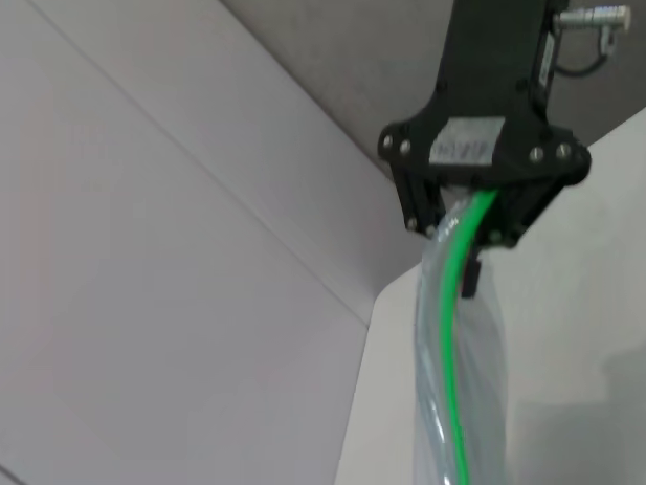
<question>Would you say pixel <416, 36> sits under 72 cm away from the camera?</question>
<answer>no</answer>
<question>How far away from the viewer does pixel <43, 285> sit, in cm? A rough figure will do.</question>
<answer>48 cm</answer>
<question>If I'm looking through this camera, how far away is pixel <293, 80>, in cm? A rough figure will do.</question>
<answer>99 cm</answer>
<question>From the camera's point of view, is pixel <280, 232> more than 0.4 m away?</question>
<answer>yes</answer>
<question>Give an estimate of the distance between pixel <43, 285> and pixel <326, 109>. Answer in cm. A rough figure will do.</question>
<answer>62 cm</answer>
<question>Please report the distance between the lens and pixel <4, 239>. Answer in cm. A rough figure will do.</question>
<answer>48 cm</answer>
